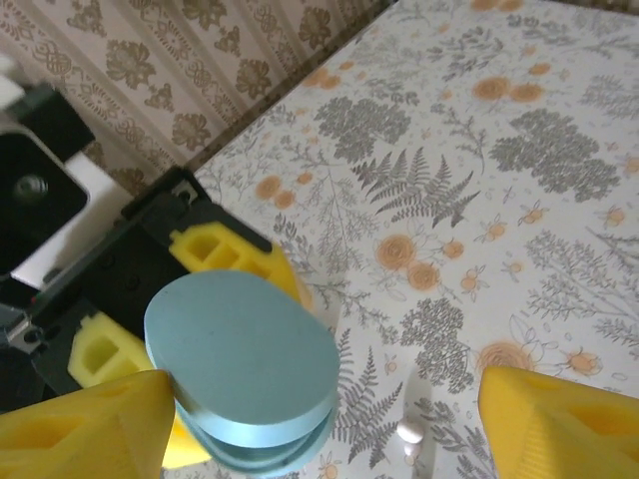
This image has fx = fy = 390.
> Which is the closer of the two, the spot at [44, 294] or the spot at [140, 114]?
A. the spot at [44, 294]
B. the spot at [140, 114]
A
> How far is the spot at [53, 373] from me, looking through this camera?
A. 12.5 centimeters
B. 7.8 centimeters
A
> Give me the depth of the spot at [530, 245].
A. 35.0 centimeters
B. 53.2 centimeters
A
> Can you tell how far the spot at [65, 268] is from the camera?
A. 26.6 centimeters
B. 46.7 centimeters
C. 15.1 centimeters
C
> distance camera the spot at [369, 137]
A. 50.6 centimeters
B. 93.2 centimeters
A
